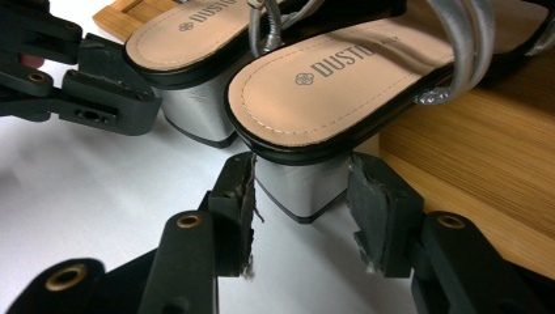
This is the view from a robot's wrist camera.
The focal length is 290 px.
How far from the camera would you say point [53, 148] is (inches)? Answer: 7.8 in
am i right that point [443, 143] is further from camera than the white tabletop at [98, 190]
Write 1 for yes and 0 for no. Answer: 0
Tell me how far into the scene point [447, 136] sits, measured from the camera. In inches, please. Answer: 5.5 in
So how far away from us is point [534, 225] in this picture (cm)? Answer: 11.4 cm
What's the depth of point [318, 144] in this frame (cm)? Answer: 7.5 cm
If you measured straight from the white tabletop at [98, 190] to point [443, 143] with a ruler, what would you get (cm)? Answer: 19.6 cm
